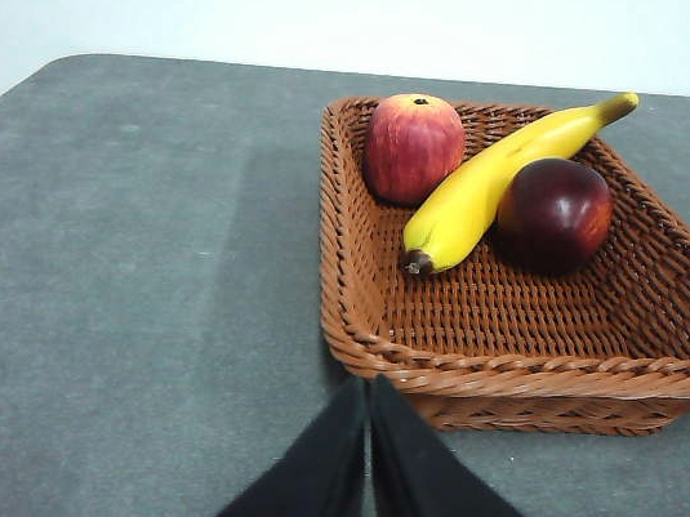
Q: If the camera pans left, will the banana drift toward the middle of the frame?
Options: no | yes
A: no
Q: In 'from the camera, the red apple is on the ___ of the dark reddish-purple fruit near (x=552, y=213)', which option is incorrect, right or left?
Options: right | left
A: right
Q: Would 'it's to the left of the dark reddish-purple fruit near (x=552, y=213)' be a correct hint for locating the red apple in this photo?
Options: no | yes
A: yes
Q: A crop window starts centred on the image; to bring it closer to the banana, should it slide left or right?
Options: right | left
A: right
